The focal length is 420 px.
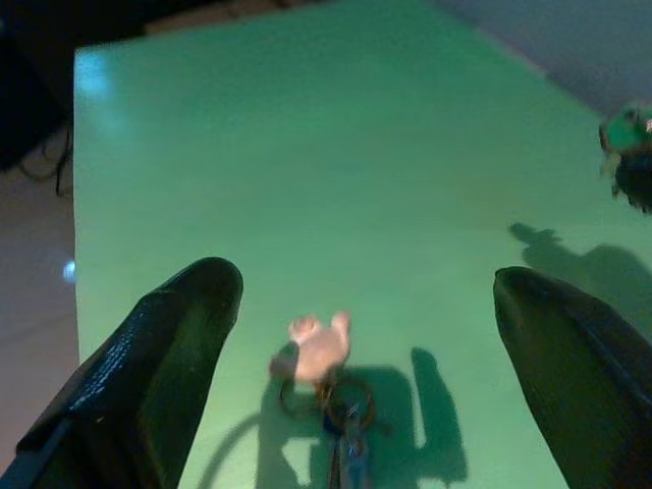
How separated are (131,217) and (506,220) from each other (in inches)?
11.03

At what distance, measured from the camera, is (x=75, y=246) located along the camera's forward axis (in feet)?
0.972

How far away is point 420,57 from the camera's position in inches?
17.78

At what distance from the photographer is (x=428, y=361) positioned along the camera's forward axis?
23.4 centimetres

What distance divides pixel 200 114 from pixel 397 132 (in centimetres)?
19.1

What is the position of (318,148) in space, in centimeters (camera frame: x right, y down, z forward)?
(-0.9, -8.5, 35.9)

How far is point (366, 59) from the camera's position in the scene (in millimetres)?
455

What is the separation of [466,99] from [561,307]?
0.371 m

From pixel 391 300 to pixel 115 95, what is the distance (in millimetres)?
364

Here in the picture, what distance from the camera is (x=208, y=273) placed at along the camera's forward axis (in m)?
0.091

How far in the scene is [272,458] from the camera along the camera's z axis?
205mm

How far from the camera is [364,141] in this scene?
0.363 metres

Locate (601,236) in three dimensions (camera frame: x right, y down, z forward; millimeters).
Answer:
(192, -6, 287)

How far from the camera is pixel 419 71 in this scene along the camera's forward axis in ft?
1.423

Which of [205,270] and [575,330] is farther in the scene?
[205,270]

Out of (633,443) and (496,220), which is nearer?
(633,443)

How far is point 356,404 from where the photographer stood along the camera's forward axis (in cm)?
21.7

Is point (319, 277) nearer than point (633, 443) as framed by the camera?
No

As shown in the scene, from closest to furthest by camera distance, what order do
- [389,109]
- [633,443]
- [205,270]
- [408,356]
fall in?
[633,443] → [205,270] → [408,356] → [389,109]

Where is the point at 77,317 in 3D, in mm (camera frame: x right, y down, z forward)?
(-159, 45, 259)

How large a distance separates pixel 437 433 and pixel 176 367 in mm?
180

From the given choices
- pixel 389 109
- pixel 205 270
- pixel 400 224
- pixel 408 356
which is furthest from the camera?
pixel 389 109

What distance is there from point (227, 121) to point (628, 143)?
0.321 metres
